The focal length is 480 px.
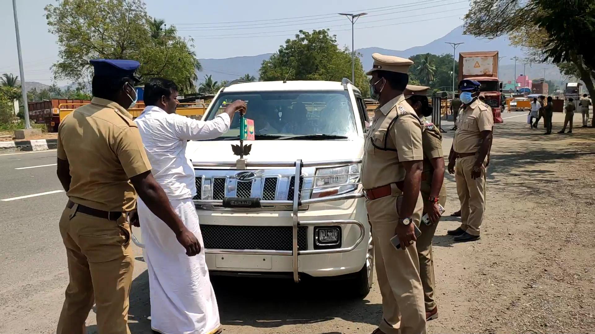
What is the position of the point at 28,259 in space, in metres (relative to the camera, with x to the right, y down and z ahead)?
(-3.09, 1.07, 5.48)

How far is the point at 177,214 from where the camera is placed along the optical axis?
123 inches

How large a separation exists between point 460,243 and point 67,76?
30.4 meters

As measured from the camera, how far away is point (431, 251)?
13.2ft

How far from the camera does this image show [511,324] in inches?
147

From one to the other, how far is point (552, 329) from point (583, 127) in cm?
2484

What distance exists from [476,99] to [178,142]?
4.26m

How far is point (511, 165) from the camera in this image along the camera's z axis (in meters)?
12.2

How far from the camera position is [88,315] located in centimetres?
402

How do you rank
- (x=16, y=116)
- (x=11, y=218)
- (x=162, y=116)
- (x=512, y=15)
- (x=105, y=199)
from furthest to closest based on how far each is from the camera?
(x=16, y=116) → (x=512, y=15) → (x=11, y=218) → (x=162, y=116) → (x=105, y=199)

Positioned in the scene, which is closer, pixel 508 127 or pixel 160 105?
pixel 160 105

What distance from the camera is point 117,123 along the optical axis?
266 centimetres

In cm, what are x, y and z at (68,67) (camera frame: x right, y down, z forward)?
(-1444, -625, 2995)

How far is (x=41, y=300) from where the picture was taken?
4.39 metres

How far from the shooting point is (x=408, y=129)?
3014 millimetres

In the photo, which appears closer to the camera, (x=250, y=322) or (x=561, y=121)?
(x=250, y=322)

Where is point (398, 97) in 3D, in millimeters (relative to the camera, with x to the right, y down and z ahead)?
(683, -466, 3201)

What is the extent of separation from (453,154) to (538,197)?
113 inches

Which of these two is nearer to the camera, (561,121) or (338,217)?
(338,217)

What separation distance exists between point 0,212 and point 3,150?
37.2 ft

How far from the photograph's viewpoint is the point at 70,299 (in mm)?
2982

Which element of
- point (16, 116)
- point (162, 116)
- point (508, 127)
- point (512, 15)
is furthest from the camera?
point (16, 116)

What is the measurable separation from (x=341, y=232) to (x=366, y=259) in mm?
370
